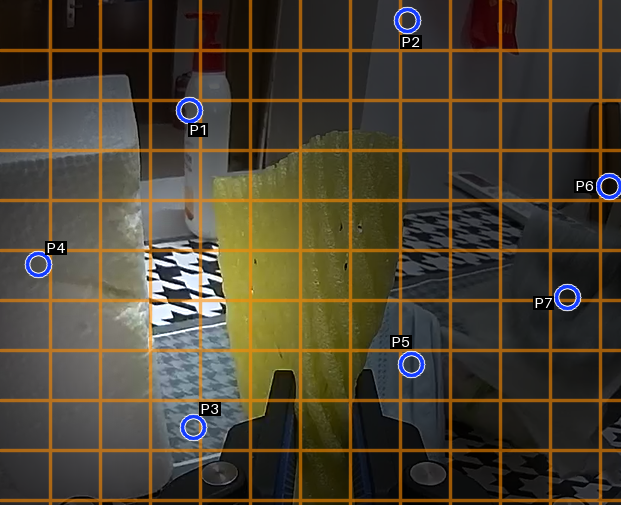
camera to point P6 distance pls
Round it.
about 207 cm
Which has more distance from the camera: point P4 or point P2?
point P2
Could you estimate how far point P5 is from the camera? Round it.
about 23 cm
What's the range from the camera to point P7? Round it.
about 16 cm
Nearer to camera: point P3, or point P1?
point P3
